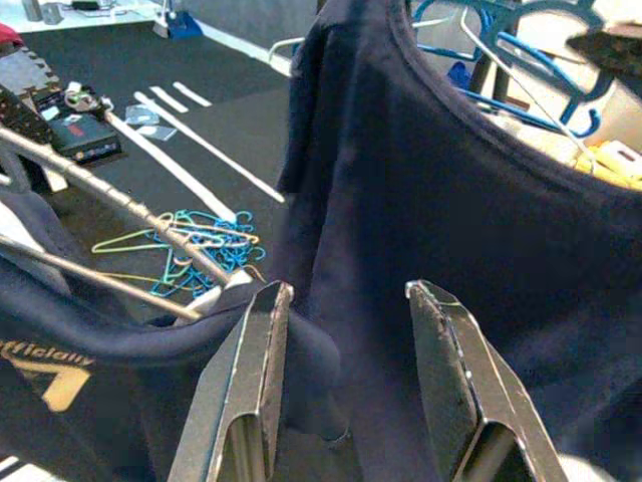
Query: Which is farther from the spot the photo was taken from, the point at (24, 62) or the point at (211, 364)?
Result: The point at (24, 62)
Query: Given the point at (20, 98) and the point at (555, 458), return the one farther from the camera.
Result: The point at (20, 98)
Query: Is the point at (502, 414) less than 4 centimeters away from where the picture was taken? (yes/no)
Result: No
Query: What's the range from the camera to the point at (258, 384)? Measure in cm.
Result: ~7.3 centimeters
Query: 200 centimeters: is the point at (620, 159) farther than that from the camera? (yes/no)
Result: No
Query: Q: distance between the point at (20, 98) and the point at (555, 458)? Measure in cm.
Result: ~134.0 centimeters
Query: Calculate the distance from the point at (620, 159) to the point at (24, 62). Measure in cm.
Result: ~182.2 centimeters
